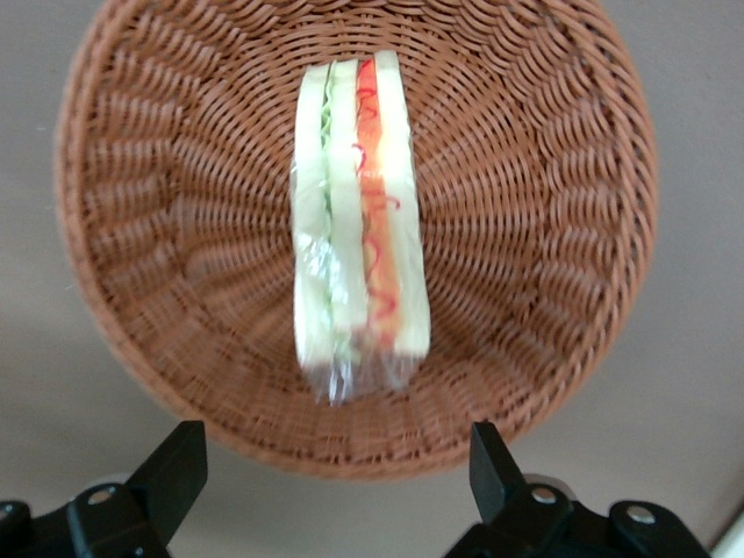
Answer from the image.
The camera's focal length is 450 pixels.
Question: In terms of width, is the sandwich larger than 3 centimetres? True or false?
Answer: true

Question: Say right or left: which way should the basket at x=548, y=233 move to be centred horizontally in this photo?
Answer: left

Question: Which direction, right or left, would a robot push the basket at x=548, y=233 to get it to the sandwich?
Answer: left

